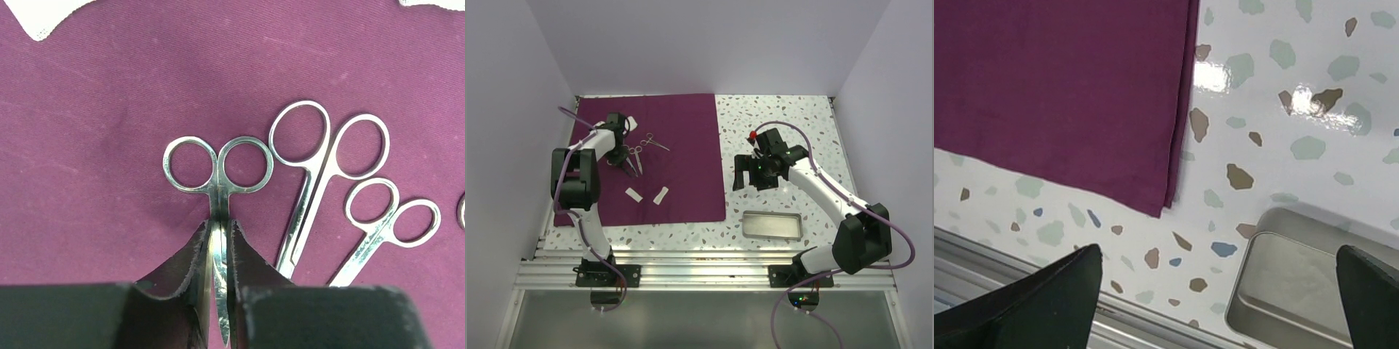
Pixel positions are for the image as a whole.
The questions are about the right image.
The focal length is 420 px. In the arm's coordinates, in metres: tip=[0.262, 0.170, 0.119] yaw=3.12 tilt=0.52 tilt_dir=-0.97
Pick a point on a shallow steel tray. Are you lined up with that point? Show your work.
Shallow steel tray: pixel (1299, 294)
Where the gripper would land: (1280, 154)
Offset right in the image ≈ 0.018 m
Offset up in the image ≈ -0.102 m
Image right, in the arm's axes = (cos(yaw), sin(yaw)) = (cos(3.12), sin(3.12)) = (-1.000, 0.022)
Image up, in the arm's axes = (-sin(yaw), cos(yaw)) = (-0.022, -1.000)
Move = offset right × image right + offset up × image up = 0.018 × (-1.000, 0.022) + (-0.102) × (-0.022, -1.000) = (-0.016, 0.102) m
Target = tip + move = (0.262, 0.170) + (-0.016, 0.102) = (0.246, 0.272) m
Distance to move = √((-0.016)² + 0.102²) = 0.103 m
Lined up (within 0.02 m)? 0.103 ≥ 0.02, so no
